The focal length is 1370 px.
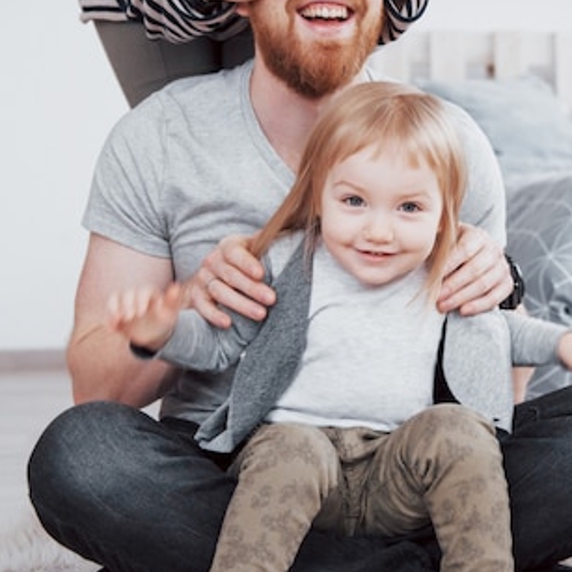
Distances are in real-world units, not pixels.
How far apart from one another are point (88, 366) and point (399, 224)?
1.13 ft

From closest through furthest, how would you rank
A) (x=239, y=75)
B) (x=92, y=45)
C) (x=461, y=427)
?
(x=461, y=427), (x=239, y=75), (x=92, y=45)

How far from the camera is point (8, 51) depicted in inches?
155

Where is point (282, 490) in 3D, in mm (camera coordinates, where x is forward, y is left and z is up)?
(1191, 2, -174)

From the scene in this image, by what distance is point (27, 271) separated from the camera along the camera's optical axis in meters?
3.99

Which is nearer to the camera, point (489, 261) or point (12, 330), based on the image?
point (489, 261)

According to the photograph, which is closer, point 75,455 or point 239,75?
point 75,455

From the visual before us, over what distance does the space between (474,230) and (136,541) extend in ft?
1.49

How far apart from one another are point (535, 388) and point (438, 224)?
1.05 m

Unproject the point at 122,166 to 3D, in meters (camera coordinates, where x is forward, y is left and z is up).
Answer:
(1.43, 0.17, 0.12)

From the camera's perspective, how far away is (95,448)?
49.6 inches

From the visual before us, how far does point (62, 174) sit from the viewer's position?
399cm

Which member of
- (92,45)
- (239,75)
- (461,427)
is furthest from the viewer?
(92,45)

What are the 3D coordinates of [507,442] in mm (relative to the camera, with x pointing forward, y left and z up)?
(1347, -218, -154)

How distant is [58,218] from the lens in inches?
157

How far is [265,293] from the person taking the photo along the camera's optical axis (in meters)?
1.31

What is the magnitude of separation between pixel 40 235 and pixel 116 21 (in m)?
2.34

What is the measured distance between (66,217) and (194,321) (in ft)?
9.08

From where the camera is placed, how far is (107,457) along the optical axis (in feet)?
4.13

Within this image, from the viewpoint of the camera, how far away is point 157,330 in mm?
1206

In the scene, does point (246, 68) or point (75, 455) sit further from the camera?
point (246, 68)

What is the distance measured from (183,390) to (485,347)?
0.32 meters

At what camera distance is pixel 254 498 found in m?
1.19
